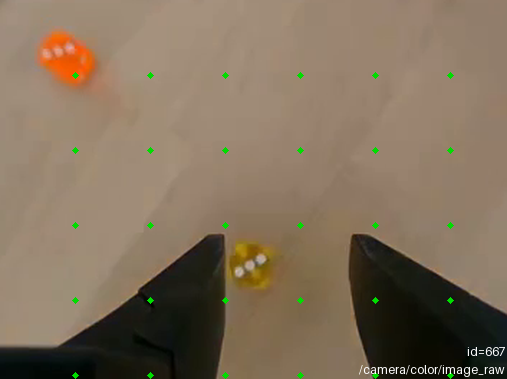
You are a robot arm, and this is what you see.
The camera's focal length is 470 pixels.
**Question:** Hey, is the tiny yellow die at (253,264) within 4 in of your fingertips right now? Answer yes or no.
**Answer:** yes

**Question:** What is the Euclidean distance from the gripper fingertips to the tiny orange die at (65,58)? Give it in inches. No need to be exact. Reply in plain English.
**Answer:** The gap from the gripper tips to the tiny orange die at (65,58) is around 4 in.

